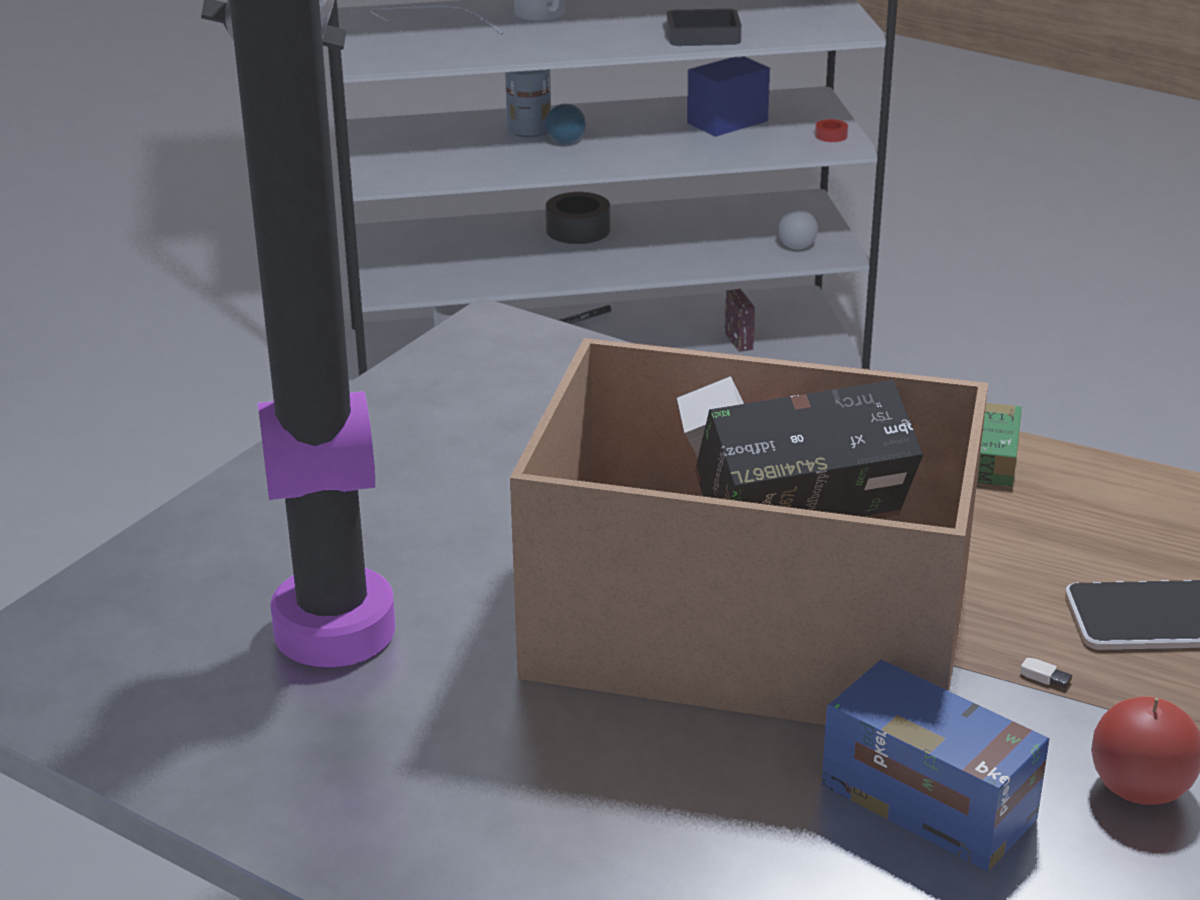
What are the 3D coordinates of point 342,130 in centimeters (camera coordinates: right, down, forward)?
(-39.3, -48.7, 293.6)

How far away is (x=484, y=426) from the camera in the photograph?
65.71 inches

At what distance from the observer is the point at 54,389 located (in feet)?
10.81

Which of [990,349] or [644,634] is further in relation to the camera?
[990,349]

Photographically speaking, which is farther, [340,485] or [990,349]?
[990,349]

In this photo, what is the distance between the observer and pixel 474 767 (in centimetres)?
129.1

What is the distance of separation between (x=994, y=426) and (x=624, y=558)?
450 mm

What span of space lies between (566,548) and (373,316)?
7.449ft

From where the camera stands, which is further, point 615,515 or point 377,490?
point 377,490

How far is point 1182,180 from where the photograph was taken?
13.132 ft

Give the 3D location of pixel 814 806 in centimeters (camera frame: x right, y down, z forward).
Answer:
(14.0, 23.3, 125.6)

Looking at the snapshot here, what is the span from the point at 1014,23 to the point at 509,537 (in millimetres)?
3396

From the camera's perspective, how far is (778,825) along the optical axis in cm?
124.1

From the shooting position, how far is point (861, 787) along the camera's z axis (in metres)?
1.25

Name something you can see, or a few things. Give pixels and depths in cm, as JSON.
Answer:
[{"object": "box", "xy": [934, 763], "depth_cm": 119.5}]

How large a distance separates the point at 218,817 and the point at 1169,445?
221.2 centimetres

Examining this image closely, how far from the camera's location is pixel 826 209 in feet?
11.18

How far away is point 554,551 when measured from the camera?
130.4 centimetres
